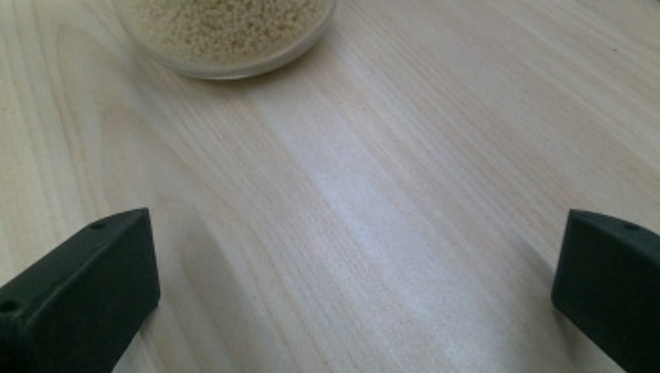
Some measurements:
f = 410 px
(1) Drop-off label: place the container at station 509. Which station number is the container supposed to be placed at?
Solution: The container should be placed at station 509.
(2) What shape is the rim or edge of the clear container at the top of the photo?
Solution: Round and curved
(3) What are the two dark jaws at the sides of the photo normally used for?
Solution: They are used for gripping and holding objects.
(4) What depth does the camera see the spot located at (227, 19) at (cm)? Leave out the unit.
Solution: 12
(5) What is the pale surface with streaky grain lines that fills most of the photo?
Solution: It is a wooden or wood-look tabletop.
